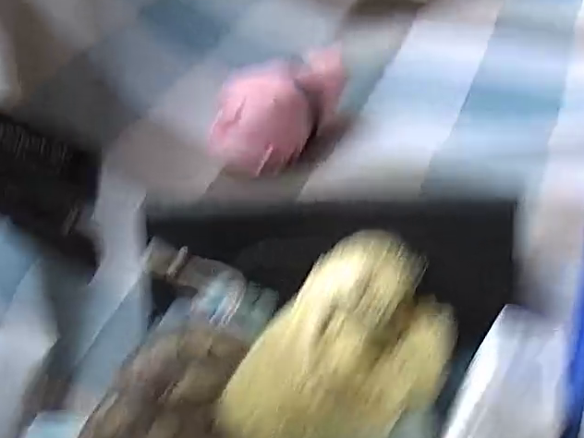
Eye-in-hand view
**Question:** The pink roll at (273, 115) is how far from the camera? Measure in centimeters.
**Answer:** The depth is 37.4 cm.

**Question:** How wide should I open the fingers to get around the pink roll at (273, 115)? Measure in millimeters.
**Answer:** It measures about 79 mm.

